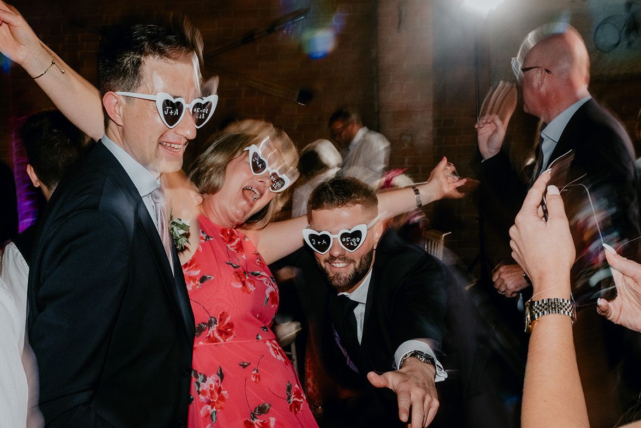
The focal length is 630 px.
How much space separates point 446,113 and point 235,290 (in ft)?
18.0

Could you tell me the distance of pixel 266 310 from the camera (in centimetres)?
234

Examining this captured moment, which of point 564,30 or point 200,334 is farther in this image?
point 564,30

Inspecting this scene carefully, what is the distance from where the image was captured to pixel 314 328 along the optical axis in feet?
8.77

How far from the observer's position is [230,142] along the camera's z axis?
2.66 m

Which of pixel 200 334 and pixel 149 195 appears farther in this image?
pixel 200 334

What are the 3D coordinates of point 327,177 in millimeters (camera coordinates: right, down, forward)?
(53, -275, 4830)

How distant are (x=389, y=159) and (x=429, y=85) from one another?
3.07ft

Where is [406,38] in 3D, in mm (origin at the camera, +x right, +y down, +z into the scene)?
(932, -1913, 7022)

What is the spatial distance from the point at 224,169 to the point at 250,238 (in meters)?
0.34

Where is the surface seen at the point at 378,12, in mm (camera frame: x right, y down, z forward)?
(635, -2222, 7087)

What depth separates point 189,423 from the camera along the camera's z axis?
2.03 meters

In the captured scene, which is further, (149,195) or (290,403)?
(290,403)

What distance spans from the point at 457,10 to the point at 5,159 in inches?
212

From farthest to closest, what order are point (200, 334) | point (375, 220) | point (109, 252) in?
point (375, 220) > point (200, 334) > point (109, 252)

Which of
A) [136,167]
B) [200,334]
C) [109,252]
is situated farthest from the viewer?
[200,334]

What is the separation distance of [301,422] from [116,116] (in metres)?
1.17

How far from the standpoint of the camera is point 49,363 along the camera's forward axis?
1379 mm

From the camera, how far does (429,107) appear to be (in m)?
7.03

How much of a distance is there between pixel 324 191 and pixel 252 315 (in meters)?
0.64

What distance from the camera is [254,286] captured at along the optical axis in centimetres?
229

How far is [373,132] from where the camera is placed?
21.0 ft

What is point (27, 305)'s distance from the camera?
4.83ft
